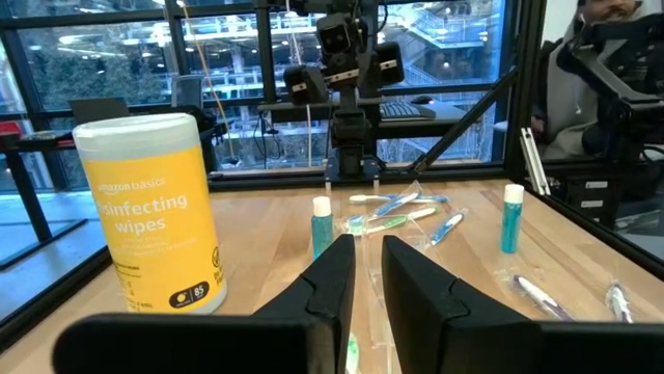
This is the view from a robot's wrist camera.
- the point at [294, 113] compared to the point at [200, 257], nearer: The point at [200, 257].
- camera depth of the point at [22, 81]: 3.33 m.
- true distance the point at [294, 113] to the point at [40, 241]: 2.72 m.
